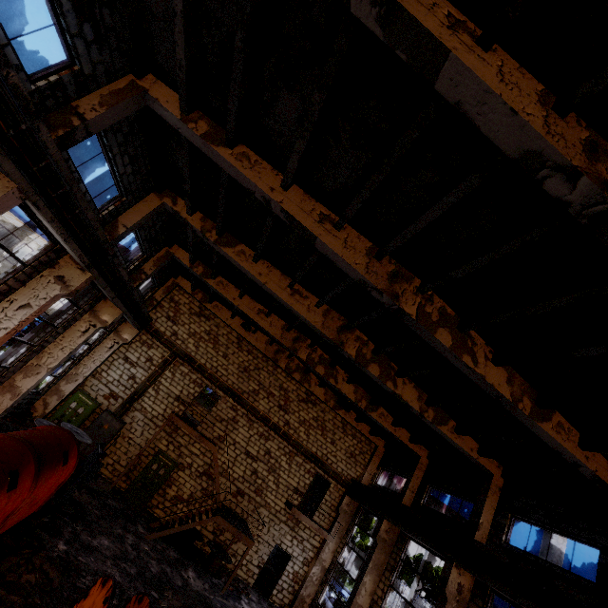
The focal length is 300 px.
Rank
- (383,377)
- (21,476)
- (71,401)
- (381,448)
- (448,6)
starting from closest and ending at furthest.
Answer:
(448,6) < (21,476) < (383,377) < (71,401) < (381,448)

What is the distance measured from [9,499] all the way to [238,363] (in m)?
12.9

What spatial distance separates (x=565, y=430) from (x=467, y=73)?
31.0ft

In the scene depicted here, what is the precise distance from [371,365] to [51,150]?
36.9 feet

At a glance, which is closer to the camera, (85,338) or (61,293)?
(61,293)

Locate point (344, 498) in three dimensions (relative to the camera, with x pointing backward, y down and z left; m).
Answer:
(-18.75, 11.98, -2.49)

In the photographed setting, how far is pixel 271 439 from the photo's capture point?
61.6 feet

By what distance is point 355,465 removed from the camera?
19.9 metres

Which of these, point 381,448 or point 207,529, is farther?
point 381,448

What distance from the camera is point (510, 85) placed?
3830 millimetres

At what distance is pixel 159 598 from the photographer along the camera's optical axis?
401 inches

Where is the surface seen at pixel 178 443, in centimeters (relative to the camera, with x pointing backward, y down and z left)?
(-1717, 786, 711)

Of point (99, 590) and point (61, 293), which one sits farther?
point (61, 293)

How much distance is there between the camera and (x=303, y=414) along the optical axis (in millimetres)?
19828

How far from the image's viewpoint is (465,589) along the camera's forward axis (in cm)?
1072

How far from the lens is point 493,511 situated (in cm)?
1195

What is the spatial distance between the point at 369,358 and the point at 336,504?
40.2 ft

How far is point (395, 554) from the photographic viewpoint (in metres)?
14.3

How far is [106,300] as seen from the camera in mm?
13898

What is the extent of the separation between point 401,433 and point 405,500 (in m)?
3.14

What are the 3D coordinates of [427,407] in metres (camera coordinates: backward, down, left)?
(-12.38, 4.20, -5.01)

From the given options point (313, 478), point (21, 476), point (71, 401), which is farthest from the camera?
point (313, 478)

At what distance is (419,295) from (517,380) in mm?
3626
